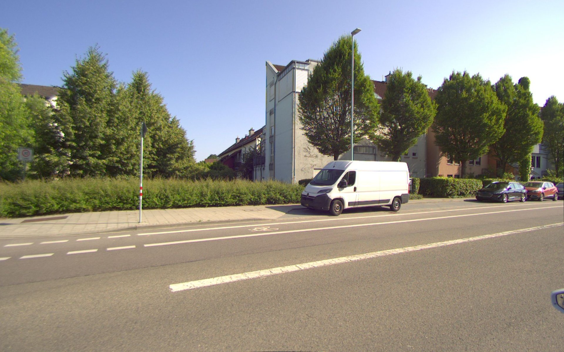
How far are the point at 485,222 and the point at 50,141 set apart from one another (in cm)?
2059

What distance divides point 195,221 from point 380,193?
9.09 m

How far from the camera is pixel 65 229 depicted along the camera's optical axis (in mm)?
8724

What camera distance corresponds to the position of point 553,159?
3392cm

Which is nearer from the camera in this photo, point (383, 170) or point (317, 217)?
point (317, 217)

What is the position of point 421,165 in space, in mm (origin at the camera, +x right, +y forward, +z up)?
(15088, 31682, 1348)

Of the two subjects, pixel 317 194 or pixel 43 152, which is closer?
pixel 317 194

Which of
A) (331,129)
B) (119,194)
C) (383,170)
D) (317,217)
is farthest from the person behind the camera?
(331,129)

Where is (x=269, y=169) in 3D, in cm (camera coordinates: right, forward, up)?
(-156, 3018, 81)

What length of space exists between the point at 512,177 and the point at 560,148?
9417mm

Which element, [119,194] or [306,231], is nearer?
[306,231]

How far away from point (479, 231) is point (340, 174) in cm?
608

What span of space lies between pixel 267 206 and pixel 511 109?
26967 mm

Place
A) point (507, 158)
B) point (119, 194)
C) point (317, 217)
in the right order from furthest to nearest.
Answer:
point (507, 158), point (119, 194), point (317, 217)

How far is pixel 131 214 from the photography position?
1097cm

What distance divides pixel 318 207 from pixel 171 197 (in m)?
6.69

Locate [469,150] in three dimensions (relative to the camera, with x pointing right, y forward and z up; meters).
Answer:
(16.50, 25.68, 2.41)

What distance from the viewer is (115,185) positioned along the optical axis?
12.6 m

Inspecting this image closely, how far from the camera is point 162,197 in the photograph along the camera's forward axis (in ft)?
43.1

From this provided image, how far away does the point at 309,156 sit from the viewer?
2511 centimetres

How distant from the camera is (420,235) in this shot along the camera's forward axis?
24.2ft

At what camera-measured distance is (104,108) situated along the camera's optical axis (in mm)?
16192

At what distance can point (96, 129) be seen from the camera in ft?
50.7
